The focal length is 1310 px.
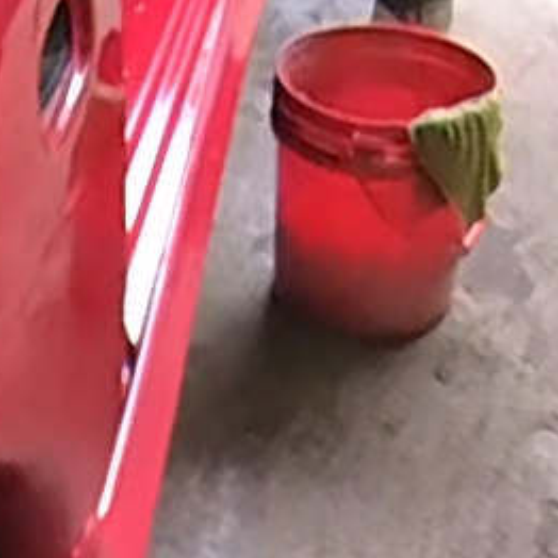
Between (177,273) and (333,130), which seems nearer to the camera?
(177,273)

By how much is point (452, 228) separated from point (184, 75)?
0.616 m

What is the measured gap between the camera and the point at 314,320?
73.16 inches

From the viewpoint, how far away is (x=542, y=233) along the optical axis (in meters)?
2.131

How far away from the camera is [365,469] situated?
5.514 ft

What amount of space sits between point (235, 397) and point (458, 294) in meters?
0.414

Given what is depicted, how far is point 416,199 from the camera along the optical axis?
5.670 feet

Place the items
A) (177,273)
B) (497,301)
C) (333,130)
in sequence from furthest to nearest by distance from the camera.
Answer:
(497,301) → (333,130) → (177,273)

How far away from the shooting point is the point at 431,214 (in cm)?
175.0

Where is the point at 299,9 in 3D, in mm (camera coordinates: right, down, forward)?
(45, -577, 2849)

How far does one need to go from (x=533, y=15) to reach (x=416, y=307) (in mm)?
1212

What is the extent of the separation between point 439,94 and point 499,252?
16.24 inches

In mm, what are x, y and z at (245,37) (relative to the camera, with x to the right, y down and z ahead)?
(-36, -265, 1457)

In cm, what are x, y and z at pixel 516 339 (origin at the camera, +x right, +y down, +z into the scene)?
(34.5, 8.8, 189.5)

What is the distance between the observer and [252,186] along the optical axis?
225.6 cm

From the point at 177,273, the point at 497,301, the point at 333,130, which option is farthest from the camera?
the point at 497,301

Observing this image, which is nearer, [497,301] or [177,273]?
[177,273]

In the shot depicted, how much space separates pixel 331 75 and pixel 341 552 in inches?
25.89

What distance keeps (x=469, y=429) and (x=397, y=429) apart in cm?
9.8

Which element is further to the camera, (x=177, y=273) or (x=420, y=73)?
(x=420, y=73)

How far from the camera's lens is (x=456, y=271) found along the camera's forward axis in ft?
6.183

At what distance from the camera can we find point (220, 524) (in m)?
1.599

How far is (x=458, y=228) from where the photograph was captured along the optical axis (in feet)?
5.843
